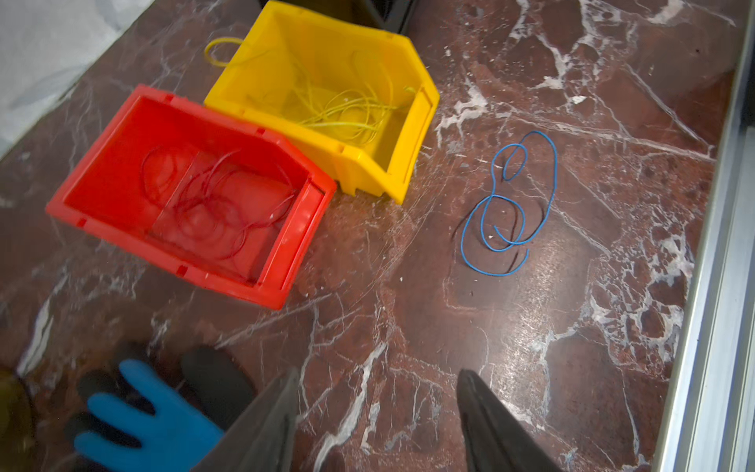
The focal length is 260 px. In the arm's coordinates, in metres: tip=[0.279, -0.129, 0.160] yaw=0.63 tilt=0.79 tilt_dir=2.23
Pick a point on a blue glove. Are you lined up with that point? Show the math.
Blue glove: at (177, 435)
Where the gripper would land if lowered straight down: (382, 350)
Error right in the image ≈ -0.155 m
Error up in the image ≈ -0.054 m
Image right, in the arm's axes = (cos(yaw), sin(yaw)) = (cos(0.63), sin(0.63)) = (0.808, 0.589)
Image up, in the arm's axes = (-sin(yaw), cos(yaw)) = (-0.589, 0.808)
Move = error right × image right + error up × image up = -0.155 × (0.808, 0.589) + (-0.054) × (-0.589, 0.808) = (-0.093, -0.135) m
Goal = tip + move = (0.279, -0.129) + (-0.093, -0.135) = (0.186, -0.264) m
Length of the move = √((-0.093)² + (-0.135)²) = 0.164 m
Lined up (within 0.02 m)? 0.164 ≥ 0.02, so no
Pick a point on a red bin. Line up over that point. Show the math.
Red bin: at (190, 185)
Where the gripper would land if lowered straight down: (382, 350)
Error right in the image ≈ -0.206 m
Error up in the image ≈ 0.155 m
Image right, in the arm's axes = (cos(yaw), sin(yaw)) = (cos(0.63), sin(0.63)) = (0.808, 0.589)
Image up, in the arm's axes = (-sin(yaw), cos(yaw)) = (-0.589, 0.808)
Move = error right × image right + error up × image up = -0.206 × (0.808, 0.589) + 0.155 × (-0.589, 0.808) = (-0.258, 0.004) m
Goal = tip + move = (0.279, -0.129) + (-0.258, 0.004) = (0.021, -0.125) m
Length of the move = √((-0.258)² + 0.004²) = 0.258 m
Lined up before the move (within 0.02 m)? 0.258 ≥ 0.02, so no
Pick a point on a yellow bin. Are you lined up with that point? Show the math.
Yellow bin: at (328, 81)
Where the gripper would land if lowered straight down: (382, 350)
Error right in the image ≈ -0.058 m
Error up in the image ≈ 0.271 m
Image right, in the arm's axes = (cos(yaw), sin(yaw)) = (cos(0.63), sin(0.63)) = (0.808, 0.589)
Image up, in the arm's axes = (-sin(yaw), cos(yaw)) = (-0.589, 0.808)
Move = error right × image right + error up × image up = -0.058 × (0.808, 0.589) + 0.271 × (-0.589, 0.808) = (-0.206, 0.185) m
Goal = tip + move = (0.279, -0.129) + (-0.206, 0.185) = (0.073, 0.056) m
Length of the move = √((-0.206)² + 0.185²) = 0.277 m
Lined up (within 0.02 m)? 0.277 ≥ 0.02, so no
